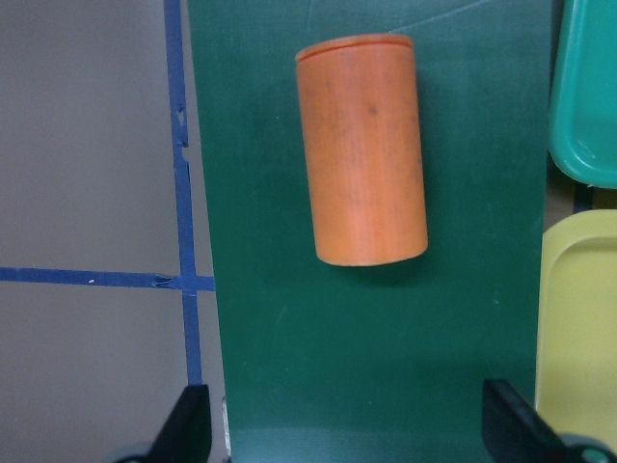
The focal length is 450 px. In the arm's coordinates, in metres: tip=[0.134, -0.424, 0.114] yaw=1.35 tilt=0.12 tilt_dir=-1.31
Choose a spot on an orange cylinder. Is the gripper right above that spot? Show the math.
Orange cylinder: at (357, 81)
Where the gripper would land: (348, 339)
Offset right in the image ≈ 0.005 m
Offset up in the image ≈ 0.109 m
Image right, in the arm's axes = (cos(yaw), sin(yaw)) = (cos(1.35), sin(1.35)) = (0.219, 0.976)
Image up, in the arm's axes = (-sin(yaw), cos(yaw)) = (-0.976, 0.219)
Move = offset right · image right + offset up · image up = 0.005 · (0.219, 0.976) + 0.109 · (-0.976, 0.219) = (-0.105, 0.029) m
New position = tip + move = (0.134, -0.424) + (-0.105, 0.029) = (0.029, -0.395) m
Length of the move = √((-0.105)² + 0.029²) = 0.109 m
Lined up (within 0.02 m)? 0.109 ≥ 0.02, so no
